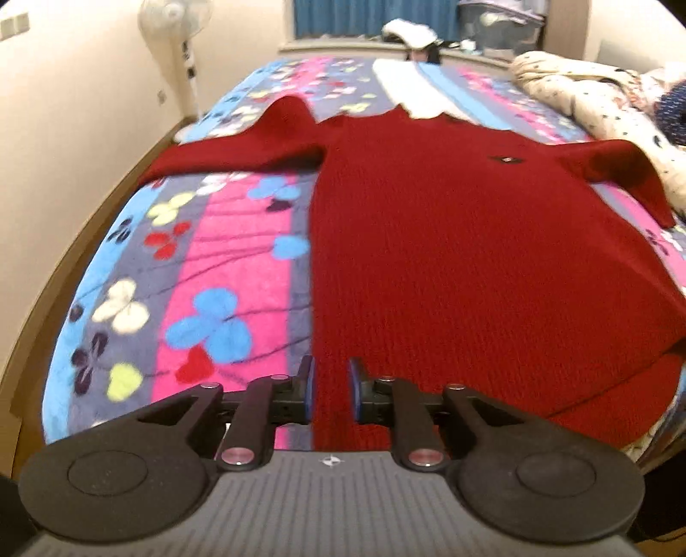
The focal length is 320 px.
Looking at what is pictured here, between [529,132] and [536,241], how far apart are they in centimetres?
56.1

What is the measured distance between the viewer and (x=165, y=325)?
0.247 meters

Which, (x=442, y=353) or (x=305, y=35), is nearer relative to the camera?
(x=442, y=353)

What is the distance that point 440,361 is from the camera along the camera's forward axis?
217 millimetres

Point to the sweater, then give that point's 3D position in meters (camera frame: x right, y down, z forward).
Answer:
(450,266), at (0.108, -0.019, 0.282)

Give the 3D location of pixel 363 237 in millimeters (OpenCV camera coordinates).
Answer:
(29, -48, 307)

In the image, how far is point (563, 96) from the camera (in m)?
0.831

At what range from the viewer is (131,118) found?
1.309 m

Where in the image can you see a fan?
(178, 25)

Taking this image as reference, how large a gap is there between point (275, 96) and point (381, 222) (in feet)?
2.144

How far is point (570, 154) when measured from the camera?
0.459 m

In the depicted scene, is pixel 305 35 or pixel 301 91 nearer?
pixel 301 91

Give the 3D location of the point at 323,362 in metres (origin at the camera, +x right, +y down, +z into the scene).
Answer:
(-0.007, 0.053, 0.221)

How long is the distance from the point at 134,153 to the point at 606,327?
1968mm

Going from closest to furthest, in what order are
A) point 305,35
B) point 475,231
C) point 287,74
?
1. point 475,231
2. point 287,74
3. point 305,35

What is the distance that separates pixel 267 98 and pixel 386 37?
1.636 meters

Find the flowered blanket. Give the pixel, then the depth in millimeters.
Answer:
(223, 256), 303 millimeters

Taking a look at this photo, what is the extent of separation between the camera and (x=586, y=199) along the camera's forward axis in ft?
1.252

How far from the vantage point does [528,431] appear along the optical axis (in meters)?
0.062

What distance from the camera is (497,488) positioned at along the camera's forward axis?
4.6cm
